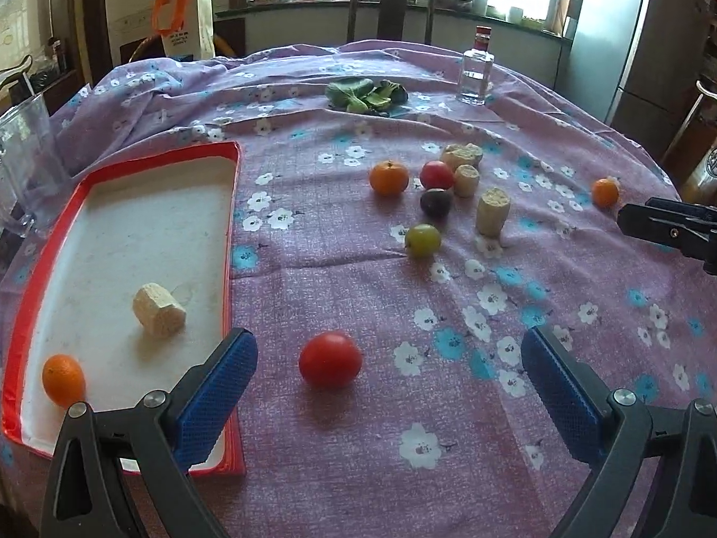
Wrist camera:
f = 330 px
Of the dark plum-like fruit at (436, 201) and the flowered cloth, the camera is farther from the dark plum-like fruit.
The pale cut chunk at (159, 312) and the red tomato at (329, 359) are one hundred fourteen millimetres apart.
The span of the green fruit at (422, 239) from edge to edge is twenty-seven millimetres.
